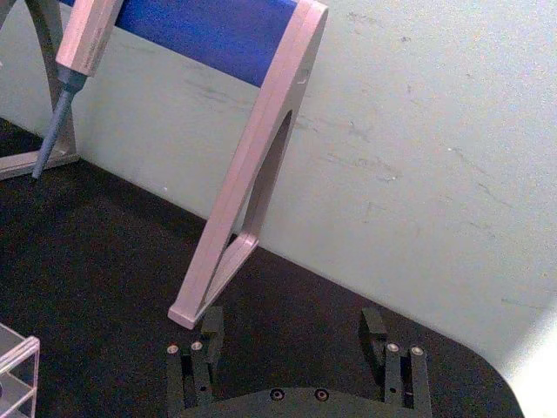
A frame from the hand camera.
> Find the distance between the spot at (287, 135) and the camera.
around 0.320 m
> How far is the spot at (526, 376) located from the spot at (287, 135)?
around 0.417 m
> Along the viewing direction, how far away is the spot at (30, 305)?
around 0.264 m
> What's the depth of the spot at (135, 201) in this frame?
around 0.437 m
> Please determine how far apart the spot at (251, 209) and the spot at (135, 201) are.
around 0.158 m
